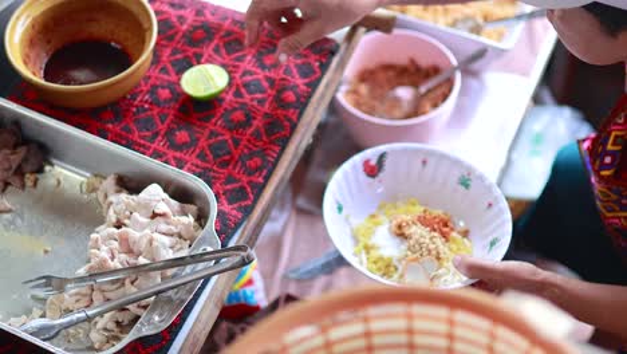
**From end to end, how long is the metal tongs?**
About 0.197 meters

**I'm wondering whether the white floral bowl at [422, 187] is less wide than 0.3 meters. Return a boolean.**
True

**Before the grasp: does the lime half fit within a 0.1 meters grip aperture? Return a boolean.**
True

**What depth does the camera see the lime half at?**
About 1.000 meters

**Checking: how far is the metal spoon at [418, 91] from my camera right now?**
About 1.146 meters

**Depth to the white floral bowl at [422, 187], please.**
About 1.058 meters

